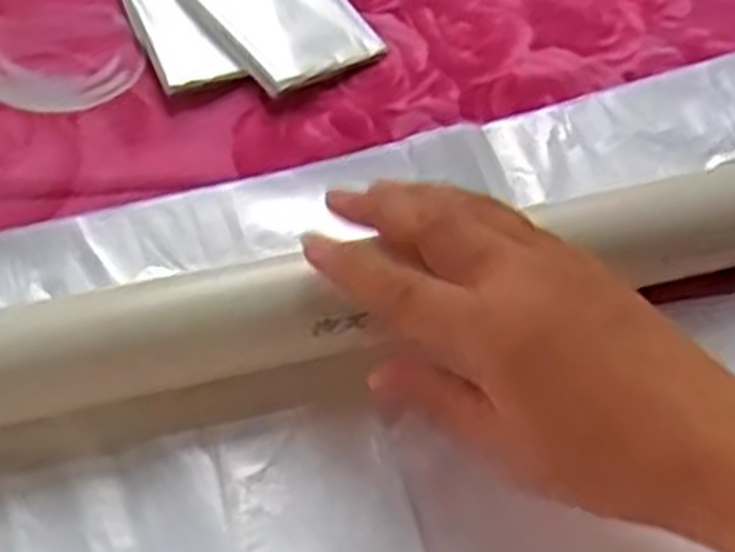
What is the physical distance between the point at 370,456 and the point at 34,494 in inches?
4.50

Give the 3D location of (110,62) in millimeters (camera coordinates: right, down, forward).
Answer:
(-114, -95, 430)

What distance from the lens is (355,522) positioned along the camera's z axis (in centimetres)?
33.2

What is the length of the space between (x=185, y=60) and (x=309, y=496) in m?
0.20

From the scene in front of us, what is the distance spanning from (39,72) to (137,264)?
0.12m

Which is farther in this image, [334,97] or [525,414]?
[334,97]

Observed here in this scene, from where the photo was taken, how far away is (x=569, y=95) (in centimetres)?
44.7

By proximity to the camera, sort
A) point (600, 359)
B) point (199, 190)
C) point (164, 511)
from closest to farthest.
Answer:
point (600, 359) < point (164, 511) < point (199, 190)

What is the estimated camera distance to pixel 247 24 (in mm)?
434

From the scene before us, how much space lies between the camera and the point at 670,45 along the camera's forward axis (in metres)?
0.47

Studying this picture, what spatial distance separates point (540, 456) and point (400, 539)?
63 mm

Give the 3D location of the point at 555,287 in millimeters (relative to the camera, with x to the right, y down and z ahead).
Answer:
(55, 3, 300)

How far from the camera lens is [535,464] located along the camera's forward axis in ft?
0.98

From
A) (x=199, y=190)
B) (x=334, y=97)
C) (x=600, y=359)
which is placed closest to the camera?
(x=600, y=359)

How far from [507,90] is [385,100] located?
0.05 m

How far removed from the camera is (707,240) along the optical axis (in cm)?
37.9

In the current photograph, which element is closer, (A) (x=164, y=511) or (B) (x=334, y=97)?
(A) (x=164, y=511)

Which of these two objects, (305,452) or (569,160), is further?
(569,160)

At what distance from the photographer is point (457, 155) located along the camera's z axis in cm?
40.4

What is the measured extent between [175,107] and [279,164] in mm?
54

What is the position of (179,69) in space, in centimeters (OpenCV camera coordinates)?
(-8.2, -9.0, 42.5)

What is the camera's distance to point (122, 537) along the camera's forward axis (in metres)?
0.32

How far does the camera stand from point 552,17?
0.47 metres
